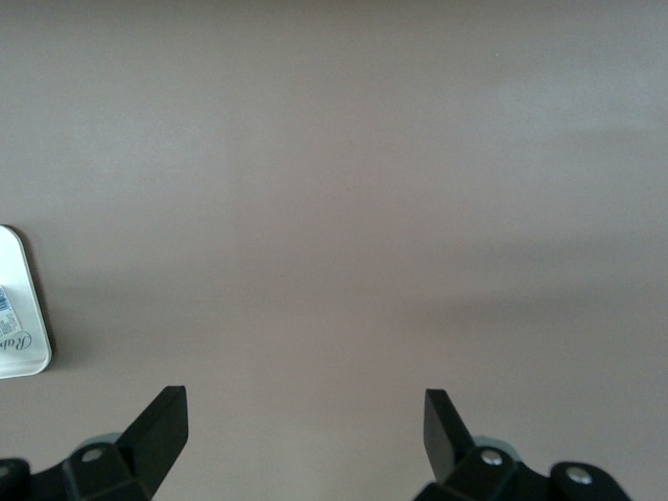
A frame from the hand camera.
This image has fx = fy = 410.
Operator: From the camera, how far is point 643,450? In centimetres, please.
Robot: I'd say 60.4cm.
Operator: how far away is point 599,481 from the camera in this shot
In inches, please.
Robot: Around 3.7in.
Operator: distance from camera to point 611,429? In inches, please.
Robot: Maybe 23.6in.
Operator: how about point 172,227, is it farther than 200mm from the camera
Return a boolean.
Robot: True
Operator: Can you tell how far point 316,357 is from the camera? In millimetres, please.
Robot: The camera is 581mm from point 316,357.
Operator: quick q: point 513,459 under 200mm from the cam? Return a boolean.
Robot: True
